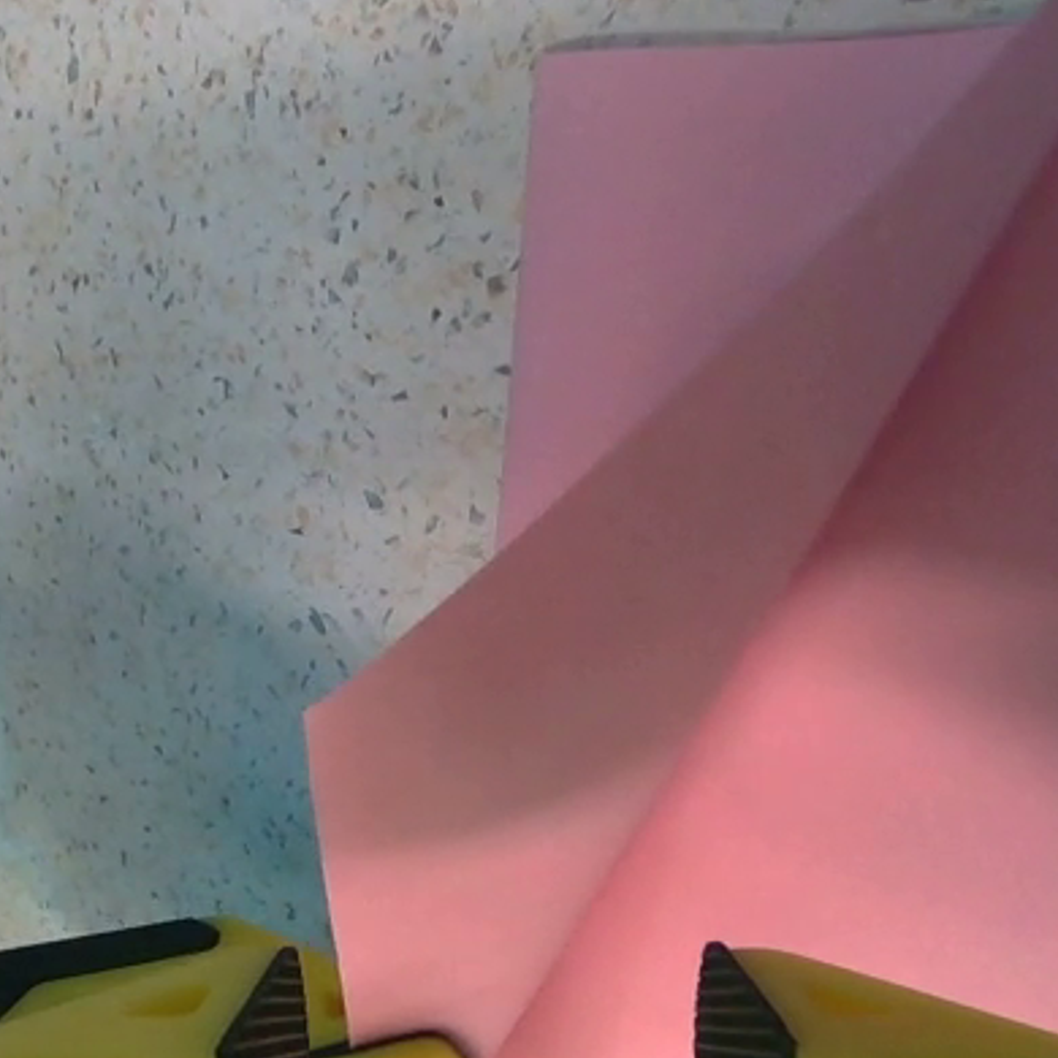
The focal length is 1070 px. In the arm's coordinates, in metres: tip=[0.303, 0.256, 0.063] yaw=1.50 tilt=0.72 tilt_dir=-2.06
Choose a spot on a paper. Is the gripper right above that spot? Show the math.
Paper: pixel (902, 709)
Spot straight below the gripper: (774, 810)
Offset right in the picture ≈ 0.015 m
Offset up in the picture ≈ 0.016 m
Picture right, in the arm's axes = (cos(yaw), sin(yaw)) = (cos(1.50), sin(1.50)) = (0.071, 0.997)
Picture up, in the arm's axes = (-sin(yaw), cos(yaw)) = (-0.997, 0.071)
Move = offset right × picture right + offset up × picture up = 0.015 × (0.071, 0.997) + 0.016 × (-0.997, 0.071) = (-0.015, 0.016) m
Target = tip + move = (0.303, 0.256) + (-0.015, 0.016) = (0.288, 0.272) m
Length of the move = √((-0.015)² + 0.016²) = 0.022 m
Lined up (within 0.02 m)? 0.022 ≥ 0.02, so no
